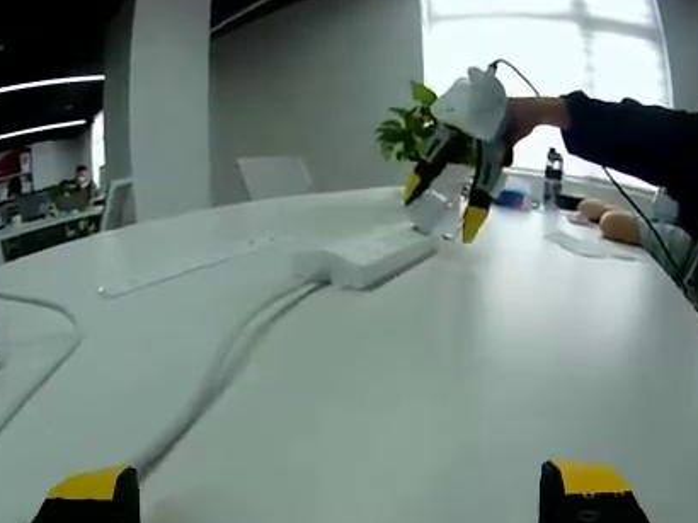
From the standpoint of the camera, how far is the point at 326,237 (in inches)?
21.18

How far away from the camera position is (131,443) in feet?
0.403

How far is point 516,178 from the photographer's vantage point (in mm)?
2077

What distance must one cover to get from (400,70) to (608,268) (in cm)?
227.2

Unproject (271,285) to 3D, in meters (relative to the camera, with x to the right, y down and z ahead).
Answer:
(-0.073, 0.022, 0.334)

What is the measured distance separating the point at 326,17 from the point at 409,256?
281.3 cm

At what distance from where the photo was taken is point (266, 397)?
168mm

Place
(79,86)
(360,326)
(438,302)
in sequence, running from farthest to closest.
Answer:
(79,86) → (438,302) → (360,326)

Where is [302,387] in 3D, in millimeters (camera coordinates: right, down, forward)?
(-24, 66, 178)

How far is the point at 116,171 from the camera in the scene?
2574mm

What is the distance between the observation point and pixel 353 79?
8.010ft

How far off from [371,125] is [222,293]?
2.403m

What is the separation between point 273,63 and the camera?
2733mm

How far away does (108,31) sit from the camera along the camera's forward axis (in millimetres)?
2349

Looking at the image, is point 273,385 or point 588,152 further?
point 588,152

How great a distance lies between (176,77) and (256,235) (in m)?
2.906

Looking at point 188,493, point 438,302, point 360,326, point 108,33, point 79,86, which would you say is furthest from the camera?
point 79,86

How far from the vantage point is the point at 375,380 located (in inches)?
7.29

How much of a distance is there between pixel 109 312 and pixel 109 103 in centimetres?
331.8

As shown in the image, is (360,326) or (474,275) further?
(474,275)

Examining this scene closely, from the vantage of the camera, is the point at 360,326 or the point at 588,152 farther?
the point at 588,152

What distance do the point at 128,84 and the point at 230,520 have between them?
10.381 feet

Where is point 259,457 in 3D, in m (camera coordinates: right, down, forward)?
(-0.036, 0.079, 0.128)
